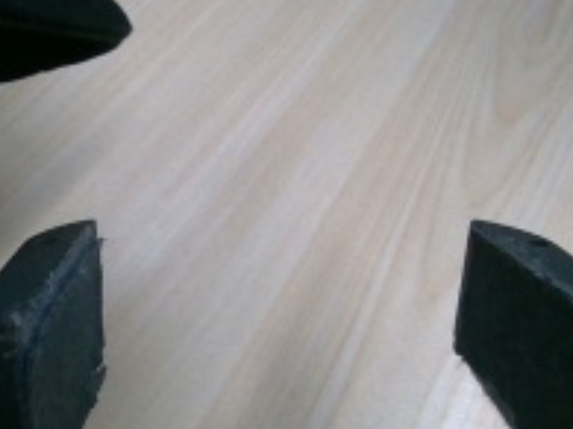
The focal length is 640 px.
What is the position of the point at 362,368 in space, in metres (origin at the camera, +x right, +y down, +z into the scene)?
(0.020, 0.041, 0.170)

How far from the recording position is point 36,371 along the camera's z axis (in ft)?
0.228

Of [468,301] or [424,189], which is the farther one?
[424,189]

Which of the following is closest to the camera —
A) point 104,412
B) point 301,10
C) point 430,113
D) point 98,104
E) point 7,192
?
point 104,412

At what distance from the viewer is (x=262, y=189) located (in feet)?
0.656

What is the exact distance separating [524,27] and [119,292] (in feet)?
0.656

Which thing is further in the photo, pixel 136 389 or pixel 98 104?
pixel 98 104

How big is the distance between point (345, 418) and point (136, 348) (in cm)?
5.6

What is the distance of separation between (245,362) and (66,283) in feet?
0.295

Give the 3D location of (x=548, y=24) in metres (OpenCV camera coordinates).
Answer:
(0.107, -0.078, 0.275)

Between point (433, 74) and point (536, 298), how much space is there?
0.563 feet

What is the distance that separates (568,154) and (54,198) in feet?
0.568

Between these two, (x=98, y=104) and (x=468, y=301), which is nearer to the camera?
(x=468, y=301)

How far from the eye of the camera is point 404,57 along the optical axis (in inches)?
9.78

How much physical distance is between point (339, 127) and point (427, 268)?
59mm

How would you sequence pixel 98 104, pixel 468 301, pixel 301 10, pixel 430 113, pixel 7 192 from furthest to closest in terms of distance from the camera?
pixel 301 10 > pixel 430 113 > pixel 98 104 > pixel 7 192 > pixel 468 301

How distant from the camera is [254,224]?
19.1cm

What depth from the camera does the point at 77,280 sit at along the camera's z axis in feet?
0.282

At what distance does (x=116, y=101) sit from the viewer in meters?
0.213

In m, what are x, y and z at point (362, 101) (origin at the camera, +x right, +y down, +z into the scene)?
(0.026, -0.040, 0.231)

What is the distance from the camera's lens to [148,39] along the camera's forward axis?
23.3cm

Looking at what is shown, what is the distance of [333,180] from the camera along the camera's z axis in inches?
8.13

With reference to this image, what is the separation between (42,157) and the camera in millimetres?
194
